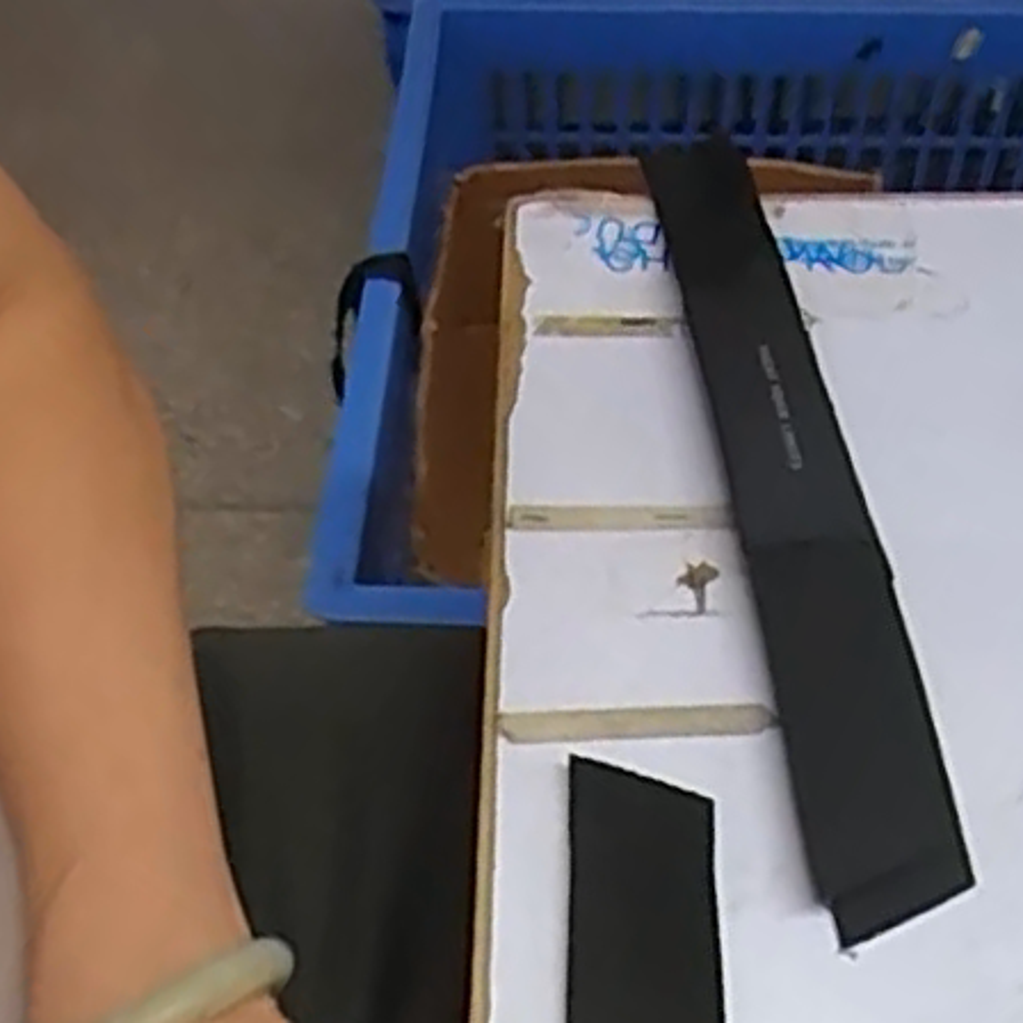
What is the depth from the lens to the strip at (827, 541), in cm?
43.0
